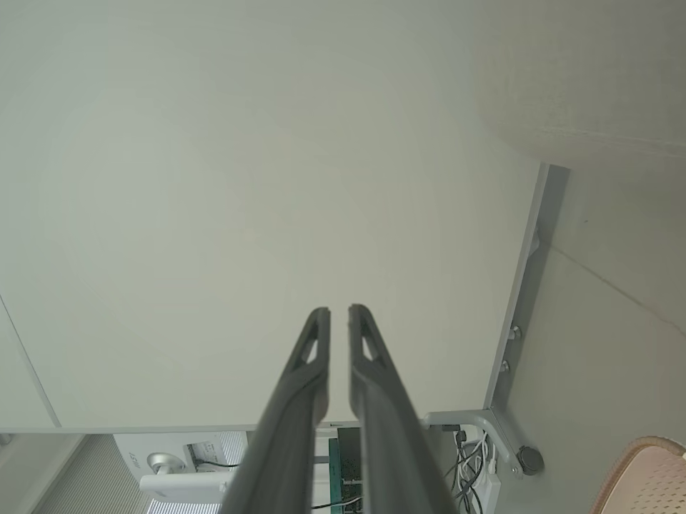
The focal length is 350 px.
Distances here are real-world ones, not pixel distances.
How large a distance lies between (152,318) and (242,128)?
1.537 feet

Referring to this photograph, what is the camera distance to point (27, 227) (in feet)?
2.28

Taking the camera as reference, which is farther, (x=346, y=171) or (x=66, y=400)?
(x=66, y=400)

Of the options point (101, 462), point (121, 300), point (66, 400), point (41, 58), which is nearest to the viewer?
point (41, 58)

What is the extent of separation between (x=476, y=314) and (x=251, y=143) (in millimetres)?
626

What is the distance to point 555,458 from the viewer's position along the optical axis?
756 mm

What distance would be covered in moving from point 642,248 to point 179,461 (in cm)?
151.8

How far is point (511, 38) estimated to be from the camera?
0.961ft

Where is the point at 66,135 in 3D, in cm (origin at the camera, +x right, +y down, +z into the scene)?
(-51.2, -22.4, 64.5)

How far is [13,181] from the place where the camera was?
664 millimetres

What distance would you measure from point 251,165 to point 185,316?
377mm

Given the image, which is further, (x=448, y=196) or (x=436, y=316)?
(x=436, y=316)

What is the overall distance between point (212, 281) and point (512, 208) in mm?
663

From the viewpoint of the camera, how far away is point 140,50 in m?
0.61

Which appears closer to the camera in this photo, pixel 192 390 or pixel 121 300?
pixel 121 300

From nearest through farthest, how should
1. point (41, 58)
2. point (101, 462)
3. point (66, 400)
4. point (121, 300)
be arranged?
point (41, 58) → point (121, 300) → point (66, 400) → point (101, 462)

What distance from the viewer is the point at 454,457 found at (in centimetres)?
136.5

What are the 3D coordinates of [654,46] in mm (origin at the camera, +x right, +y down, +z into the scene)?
(147, -100, 169)

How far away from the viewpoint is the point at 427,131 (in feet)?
2.27

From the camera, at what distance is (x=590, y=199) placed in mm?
689

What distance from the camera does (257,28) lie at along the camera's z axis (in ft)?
2.02

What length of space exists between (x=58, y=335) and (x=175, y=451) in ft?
2.31

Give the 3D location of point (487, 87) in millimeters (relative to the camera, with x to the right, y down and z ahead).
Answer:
(141, -166, 357)
